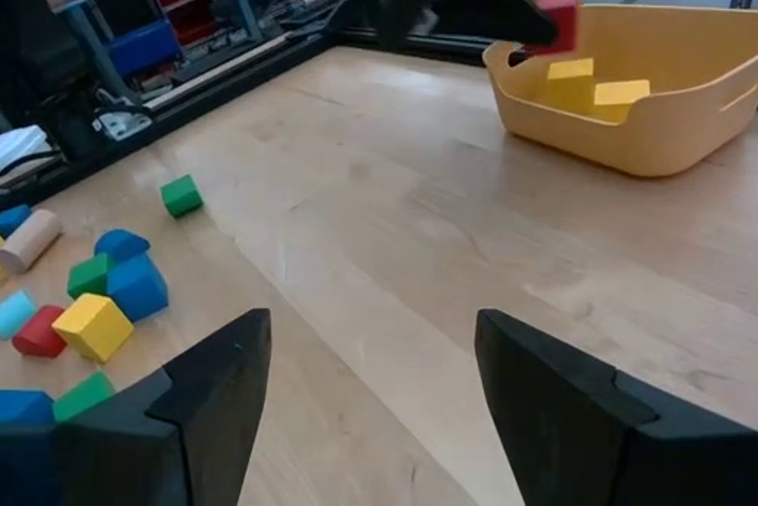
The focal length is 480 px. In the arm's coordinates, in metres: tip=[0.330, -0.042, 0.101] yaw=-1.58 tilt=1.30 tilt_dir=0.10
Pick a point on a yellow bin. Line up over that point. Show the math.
Yellow bin: at (704, 52)
Going straight down, the gripper lands: below the picture
Gap right in the picture ≈ 0.207 m
Gap up in the picture ≈ 0.232 m
Picture right, in the arm's axes = (cos(yaw), sin(yaw)) = (cos(-1.58), sin(-1.58)) = (-0.009, -1.000)
Picture up, in the arm's axes = (-sin(yaw), cos(yaw)) = (1.000, -0.009)
Move = gap right × picture right + gap up × picture up = 0.207 × (-0.009, -1.000) + 0.232 × (1.000, -0.009) = (0.230, -0.209) m
Goal = tip + move = (0.330, -0.042) + (0.230, -0.209) = (0.560, -0.251) m
Distance to move = √(0.230² + (-0.209)²) = 0.311 m
Lined up to begin with (within 0.02 m)? 0.311 ≥ 0.02, so no
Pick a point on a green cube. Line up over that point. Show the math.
Green cube: at (181, 192)
Going straight down, the gripper lands: below the picture
Gap right in the picture ≈ -0.179 m
Gap up in the picture ≈ 0.282 m
Picture right, in the arm's axes = (cos(yaw), sin(yaw)) = (cos(-1.58), sin(-1.58)) = (-0.009, -1.000)
Picture up, in the arm's axes = (-sin(yaw), cos(yaw)) = (1.000, -0.009)
Move = gap right × picture right + gap up × picture up = -0.179 × (-0.009, -1.000) + 0.282 × (1.000, -0.009) = (0.284, 0.176) m
Goal = tip + move = (0.330, -0.042) + (0.284, 0.176) = (0.614, 0.134) m
Distance to move = √(0.284² + 0.176²) = 0.334 m
Lined up to begin with (within 0.02 m)? 0.334 ≥ 0.02, so no
